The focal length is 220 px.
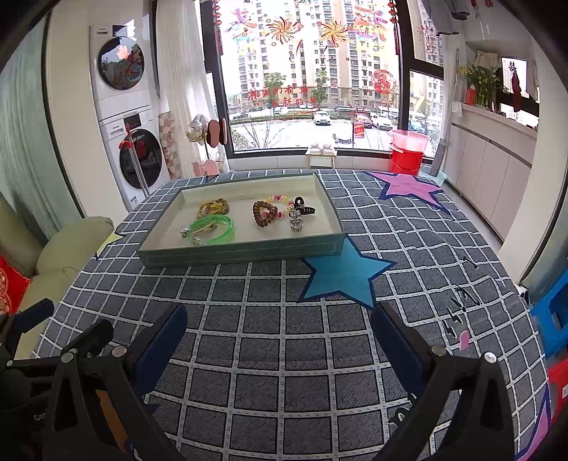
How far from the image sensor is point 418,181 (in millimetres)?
449

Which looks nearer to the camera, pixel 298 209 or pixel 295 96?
pixel 298 209

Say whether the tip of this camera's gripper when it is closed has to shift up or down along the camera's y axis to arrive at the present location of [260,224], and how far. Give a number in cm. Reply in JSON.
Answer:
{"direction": "up", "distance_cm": 6.3}

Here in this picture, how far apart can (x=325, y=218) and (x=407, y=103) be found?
2.029 m

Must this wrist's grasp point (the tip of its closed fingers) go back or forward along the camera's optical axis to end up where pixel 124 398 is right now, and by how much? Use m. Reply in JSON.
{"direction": "back", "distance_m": 0.094}

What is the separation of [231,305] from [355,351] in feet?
0.458

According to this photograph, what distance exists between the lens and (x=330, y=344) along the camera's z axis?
0.185 metres

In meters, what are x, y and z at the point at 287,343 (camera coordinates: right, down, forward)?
(0.009, 0.096, 0.190)

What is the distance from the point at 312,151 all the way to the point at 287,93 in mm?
633

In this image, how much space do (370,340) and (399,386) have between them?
56 millimetres

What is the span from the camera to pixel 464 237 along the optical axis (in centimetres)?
27.8

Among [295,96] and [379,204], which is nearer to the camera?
[379,204]

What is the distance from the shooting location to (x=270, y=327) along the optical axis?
206 mm

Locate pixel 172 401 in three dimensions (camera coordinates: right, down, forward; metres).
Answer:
(-0.097, 0.146, 0.142)

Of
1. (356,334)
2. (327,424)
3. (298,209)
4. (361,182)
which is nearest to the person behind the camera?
(327,424)

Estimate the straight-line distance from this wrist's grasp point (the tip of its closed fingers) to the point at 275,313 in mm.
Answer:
97

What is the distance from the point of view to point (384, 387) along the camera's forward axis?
0.466ft

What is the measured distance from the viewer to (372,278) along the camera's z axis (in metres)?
0.242

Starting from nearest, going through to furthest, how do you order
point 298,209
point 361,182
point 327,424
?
point 327,424, point 298,209, point 361,182

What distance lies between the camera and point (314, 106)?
173.7cm

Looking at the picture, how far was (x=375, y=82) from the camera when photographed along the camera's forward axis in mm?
1462

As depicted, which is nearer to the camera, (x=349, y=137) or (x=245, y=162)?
(x=349, y=137)

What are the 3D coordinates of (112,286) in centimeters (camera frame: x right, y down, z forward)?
(-25.5, 6.8, 26.0)

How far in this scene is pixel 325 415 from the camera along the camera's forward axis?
0.132m

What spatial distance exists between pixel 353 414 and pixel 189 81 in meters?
2.284

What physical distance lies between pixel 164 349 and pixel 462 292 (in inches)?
12.11

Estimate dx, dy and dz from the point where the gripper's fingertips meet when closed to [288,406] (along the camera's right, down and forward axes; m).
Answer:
(0.007, 0.099, 0.012)
